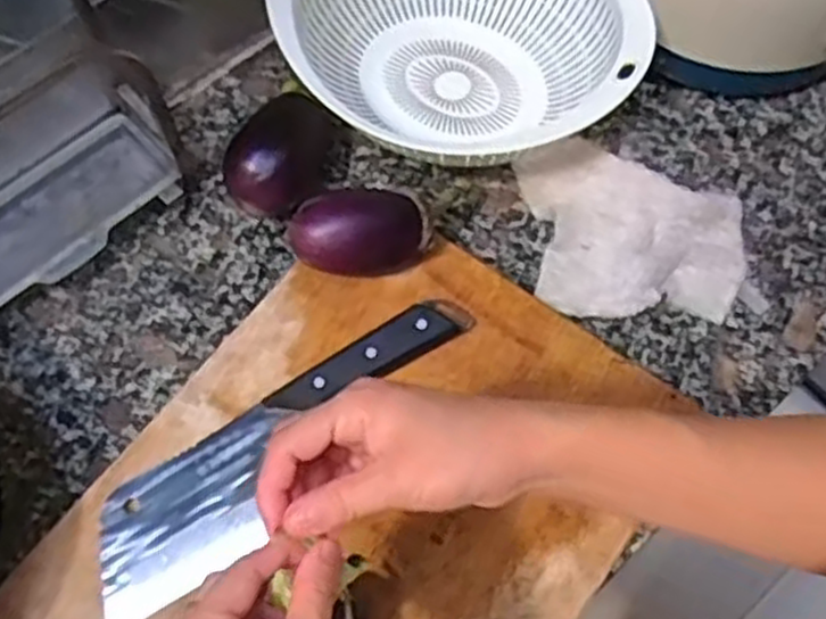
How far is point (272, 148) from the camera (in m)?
0.633
